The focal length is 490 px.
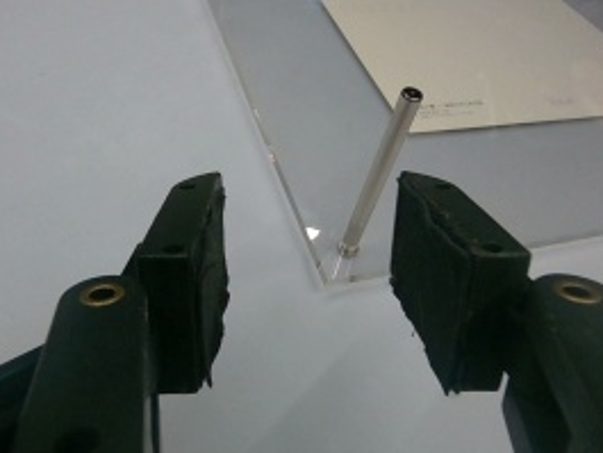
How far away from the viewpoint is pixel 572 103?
0.892ft

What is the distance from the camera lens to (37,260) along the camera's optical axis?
157 millimetres

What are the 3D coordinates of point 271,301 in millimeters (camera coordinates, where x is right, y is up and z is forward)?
(-10, -25, 161)

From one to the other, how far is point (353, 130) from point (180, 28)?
0.387ft

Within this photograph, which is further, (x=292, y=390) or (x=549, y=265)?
(x=549, y=265)

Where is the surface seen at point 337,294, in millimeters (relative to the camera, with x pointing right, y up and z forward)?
(12, -23, 166)

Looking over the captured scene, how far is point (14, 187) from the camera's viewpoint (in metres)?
0.176

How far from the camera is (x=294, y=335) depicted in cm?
15.4

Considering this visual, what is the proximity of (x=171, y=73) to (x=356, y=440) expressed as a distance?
18.6cm

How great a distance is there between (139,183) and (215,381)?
3.38 inches

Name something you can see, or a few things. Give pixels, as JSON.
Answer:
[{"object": "post", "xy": [378, 171]}]

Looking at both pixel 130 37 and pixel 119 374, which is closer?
pixel 119 374

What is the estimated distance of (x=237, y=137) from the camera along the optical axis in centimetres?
21.3

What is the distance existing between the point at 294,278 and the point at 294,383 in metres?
0.037

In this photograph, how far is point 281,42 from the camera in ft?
0.896

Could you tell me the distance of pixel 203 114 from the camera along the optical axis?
0.221m

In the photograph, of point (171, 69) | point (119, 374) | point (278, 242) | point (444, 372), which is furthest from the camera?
point (171, 69)

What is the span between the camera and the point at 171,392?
0.272ft
